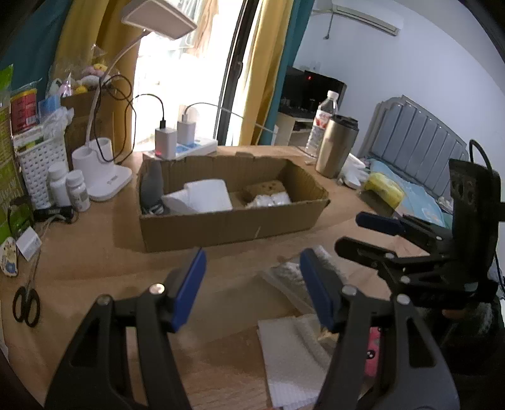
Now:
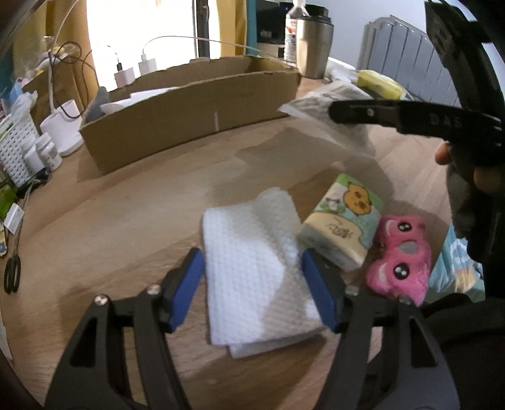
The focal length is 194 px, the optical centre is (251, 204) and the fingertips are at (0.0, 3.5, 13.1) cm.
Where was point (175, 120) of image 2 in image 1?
[228, 230]
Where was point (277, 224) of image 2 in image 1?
[309, 337]
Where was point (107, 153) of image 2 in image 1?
[160, 241]
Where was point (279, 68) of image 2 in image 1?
[312, 186]
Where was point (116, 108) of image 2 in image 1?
[180, 207]
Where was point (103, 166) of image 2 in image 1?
[150, 247]
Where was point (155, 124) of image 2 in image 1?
[211, 231]
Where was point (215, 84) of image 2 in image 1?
[267, 210]
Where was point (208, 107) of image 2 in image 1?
[256, 223]
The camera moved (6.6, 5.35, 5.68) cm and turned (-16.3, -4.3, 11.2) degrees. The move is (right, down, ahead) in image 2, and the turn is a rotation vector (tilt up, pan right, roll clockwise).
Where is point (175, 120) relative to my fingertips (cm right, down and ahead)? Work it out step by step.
Match in image 1: (228, 230)
Lens distortion: too large to triangulate
Estimated depth ≈ 17.3 cm
Right of the camera ≈ -7.7 cm
Down from the camera ≈ -8.5 cm
From the fingertips = (right, down, depth) - fingertips = (-7.7, -8.5, 17.3) - (0.0, 3.5, 13.1) = (-7.7, -12.0, 4.2) cm
Between the fingers? no
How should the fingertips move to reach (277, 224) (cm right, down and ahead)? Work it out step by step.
Match in image 1: (309, 337)
Lens distortion: too large to triangulate
Estimated depth ≈ 12.7 cm
Right of the camera = (x - centre x) * depth / focal length = (277 - 251) * 12.7 / 194 = 1.7 cm
Down from the camera = (y - centre y) * depth / focal length = (224 - 204) * 12.7 / 194 = 1.3 cm
From the fingertips = (right, down, depth) - fingertips = (1.7, 1.3, 12.7) - (0.0, 3.5, 13.1) = (1.7, -2.2, -0.4) cm
Between the fingers? no
